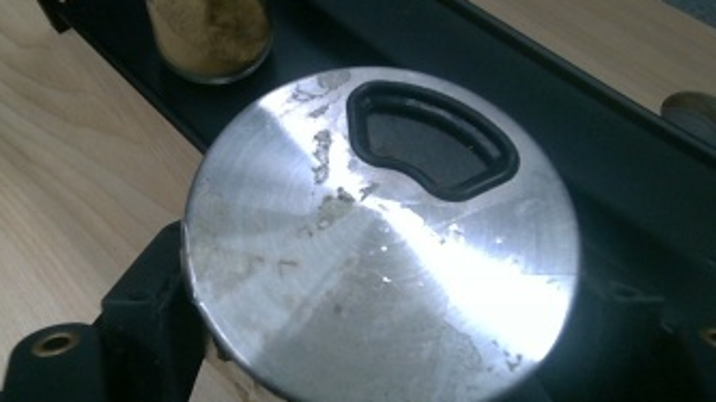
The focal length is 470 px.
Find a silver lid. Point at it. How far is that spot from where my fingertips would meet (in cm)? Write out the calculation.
Where the fingertips would meet: pixel (348, 238), depth ≈ 11.2 cm
Silver lid: pixel (383, 291), depth ≈ 7.0 cm
Forward = object depth - fingertip depth = 7.0 - 11.2 = -4.2 cm
Right of the fingertips ≈ 0.2 cm
Down from the fingertips ≈ 0.5 cm
Distance = √(forward² + right² + down²) = √((-4.2)² + 0.2² + 0.5²) = 4.2 cm
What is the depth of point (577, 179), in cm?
24.2
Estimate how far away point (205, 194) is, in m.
0.08
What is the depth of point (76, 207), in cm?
24.3
